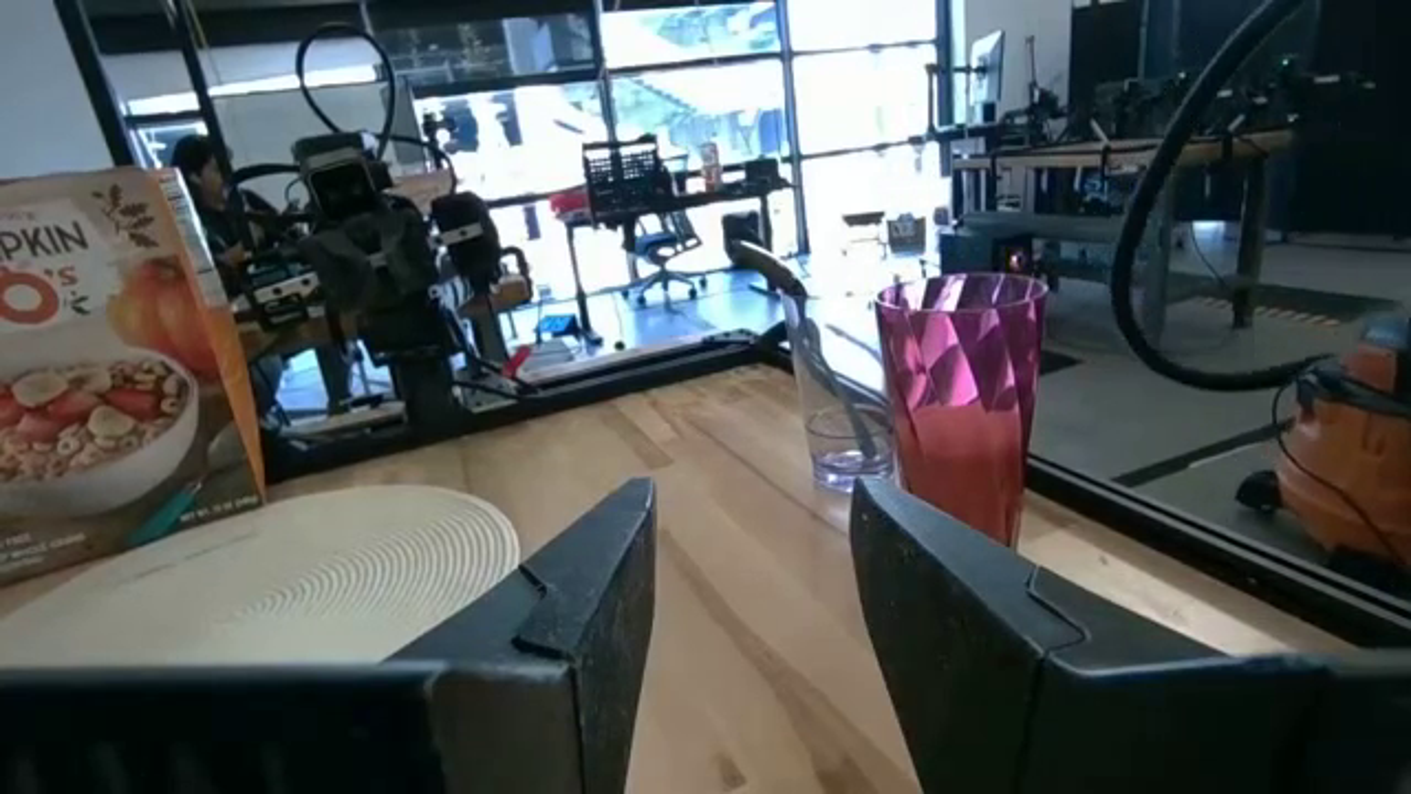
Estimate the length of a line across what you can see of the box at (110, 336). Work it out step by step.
Physical size ~ 29.5 cm
Opposite edges: (93, 173), (133, 546)
Size in pixels = sqrt((133 - 93)**2 + (546 - 173)**2) = 375 px
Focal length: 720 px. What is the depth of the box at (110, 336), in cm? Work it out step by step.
Distance = focal length * physical size / size in pixels = 720 * 29.5 / 375 = 56.6 cm
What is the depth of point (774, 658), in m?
0.36
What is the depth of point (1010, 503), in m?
0.40
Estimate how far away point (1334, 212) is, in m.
3.73
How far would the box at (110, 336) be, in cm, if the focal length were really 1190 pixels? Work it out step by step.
Distance = focal length * physical size / size in pixels = 1190 * 29.5 / 375 = 93.6 cm
